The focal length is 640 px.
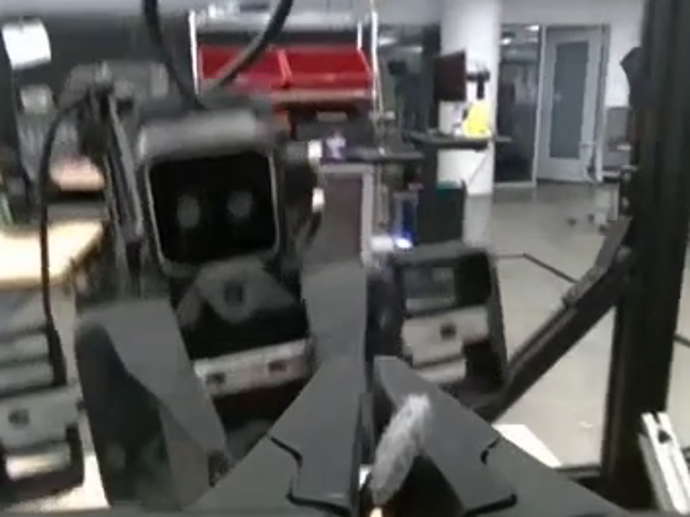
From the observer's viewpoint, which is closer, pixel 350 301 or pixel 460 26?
pixel 350 301

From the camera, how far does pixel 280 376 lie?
0.679ft

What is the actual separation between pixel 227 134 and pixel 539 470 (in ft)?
0.557

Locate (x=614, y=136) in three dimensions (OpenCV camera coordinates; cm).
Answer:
(214.0, -96.9, 523.4)

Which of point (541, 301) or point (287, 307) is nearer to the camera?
point (287, 307)

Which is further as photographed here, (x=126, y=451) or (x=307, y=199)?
(x=307, y=199)

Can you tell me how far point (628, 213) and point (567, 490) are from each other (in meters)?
0.449

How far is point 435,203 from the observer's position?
392.1 centimetres

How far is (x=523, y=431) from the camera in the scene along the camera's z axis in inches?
27.09

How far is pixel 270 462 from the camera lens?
0.224ft

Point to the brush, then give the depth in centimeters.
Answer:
(400,441), 7.8 centimeters

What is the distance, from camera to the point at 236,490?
0.205 ft

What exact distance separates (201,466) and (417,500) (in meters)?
0.079

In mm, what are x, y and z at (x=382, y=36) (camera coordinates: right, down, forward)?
(259, -1593, 4650)

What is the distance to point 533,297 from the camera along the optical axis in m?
3.848

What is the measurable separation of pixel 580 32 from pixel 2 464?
5581mm

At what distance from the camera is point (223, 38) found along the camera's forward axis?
3.844 metres

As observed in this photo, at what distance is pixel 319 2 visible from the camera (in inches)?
177.64
